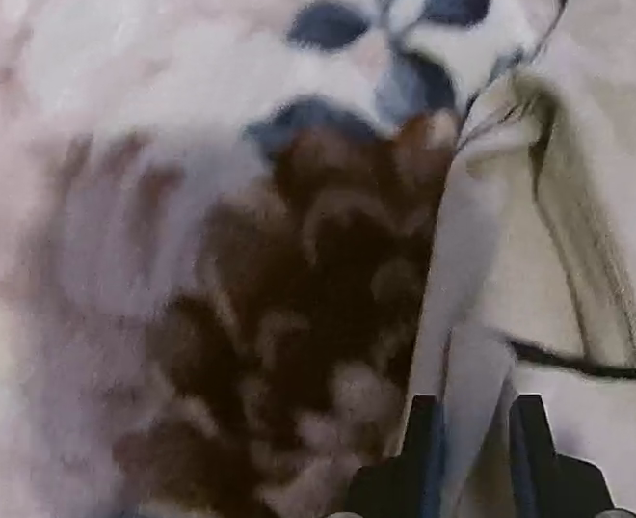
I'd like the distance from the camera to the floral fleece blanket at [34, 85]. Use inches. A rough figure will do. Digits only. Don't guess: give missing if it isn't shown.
6
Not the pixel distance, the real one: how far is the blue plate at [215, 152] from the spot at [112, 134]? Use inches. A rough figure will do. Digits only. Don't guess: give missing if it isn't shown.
missing
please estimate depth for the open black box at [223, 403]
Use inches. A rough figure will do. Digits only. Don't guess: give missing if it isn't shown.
missing
